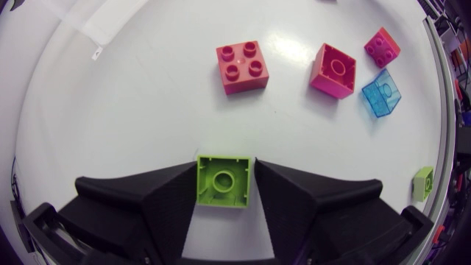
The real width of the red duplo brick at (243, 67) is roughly 0.030 m.
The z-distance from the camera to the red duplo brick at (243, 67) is 0.110 m.
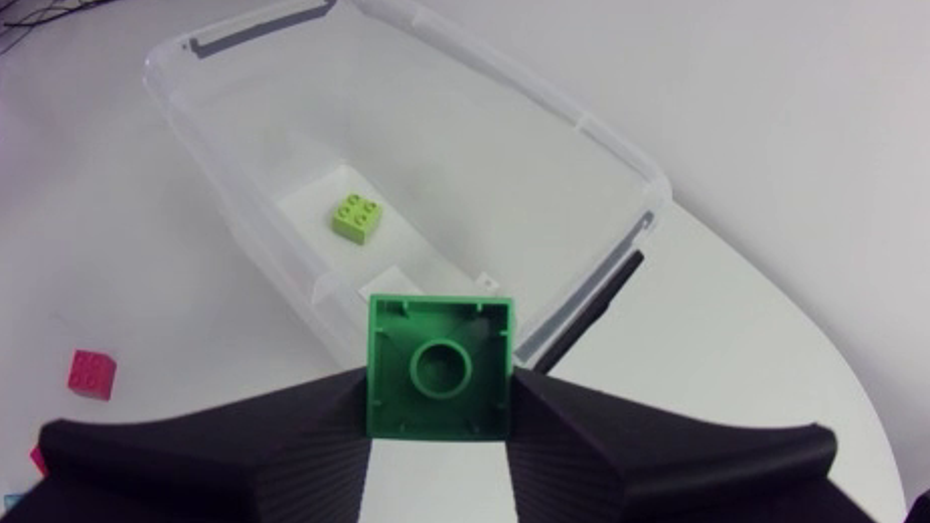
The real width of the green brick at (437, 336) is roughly 0.031 m.
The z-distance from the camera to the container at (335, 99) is 0.371 m.
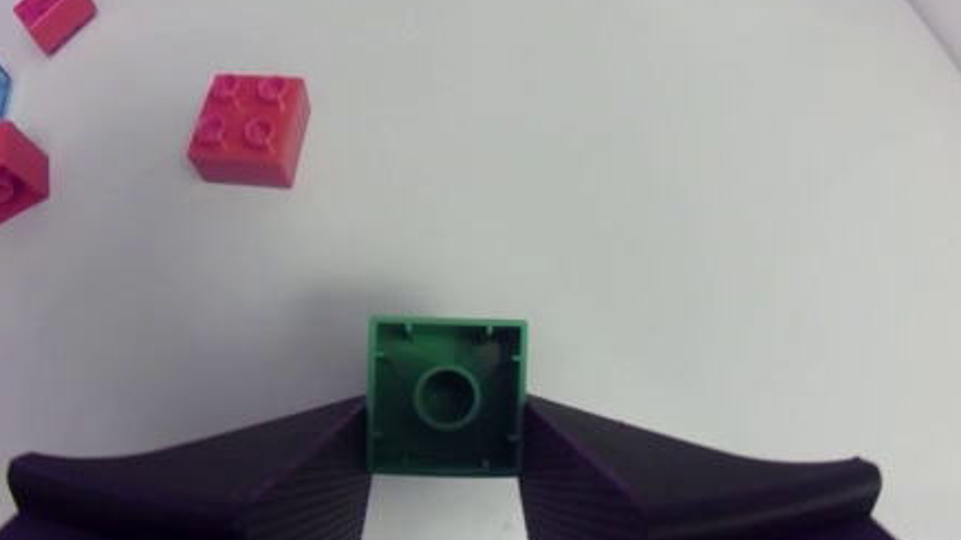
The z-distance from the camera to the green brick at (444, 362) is 0.102 m.
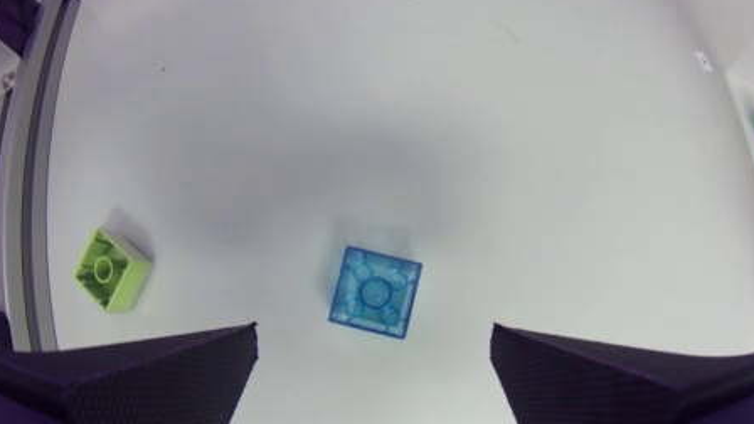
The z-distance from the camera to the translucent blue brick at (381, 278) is 0.154 m.
